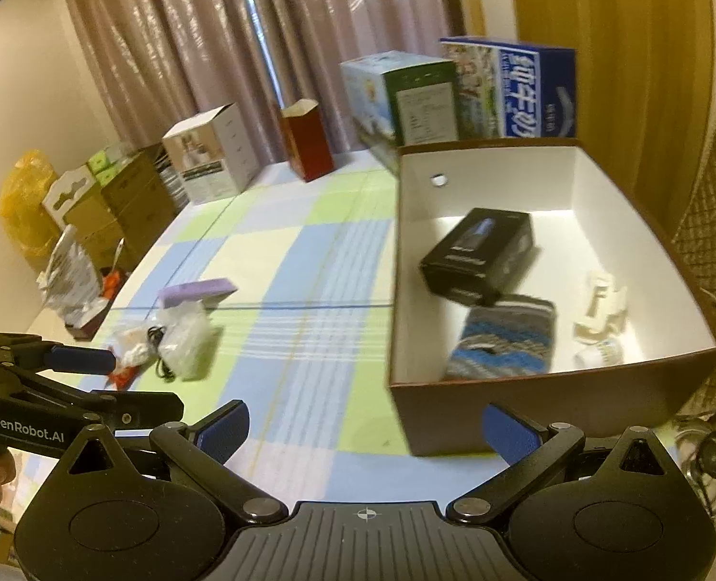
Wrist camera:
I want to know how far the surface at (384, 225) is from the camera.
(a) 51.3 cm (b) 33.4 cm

(a)

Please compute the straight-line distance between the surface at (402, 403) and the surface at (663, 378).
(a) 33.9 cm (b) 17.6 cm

(b)

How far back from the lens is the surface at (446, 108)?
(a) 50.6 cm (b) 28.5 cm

(a)

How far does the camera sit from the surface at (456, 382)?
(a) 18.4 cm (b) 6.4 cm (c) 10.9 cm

(a)

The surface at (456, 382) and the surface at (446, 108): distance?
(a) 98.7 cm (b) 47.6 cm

(b)

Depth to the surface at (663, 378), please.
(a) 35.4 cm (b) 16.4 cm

(b)

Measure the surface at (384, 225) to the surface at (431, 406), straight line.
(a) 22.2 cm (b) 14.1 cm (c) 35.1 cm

(c)

